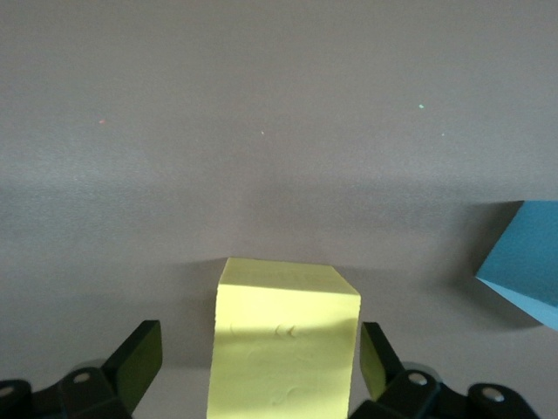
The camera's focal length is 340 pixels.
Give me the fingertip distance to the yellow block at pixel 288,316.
3.2 cm
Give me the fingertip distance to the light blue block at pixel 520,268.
14.6 cm
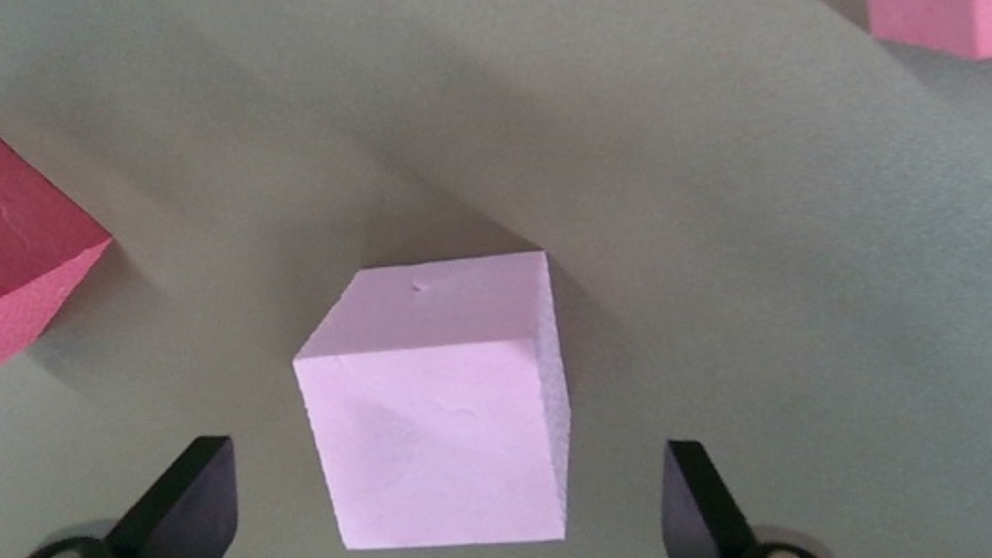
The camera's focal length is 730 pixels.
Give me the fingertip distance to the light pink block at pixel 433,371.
2.7 cm
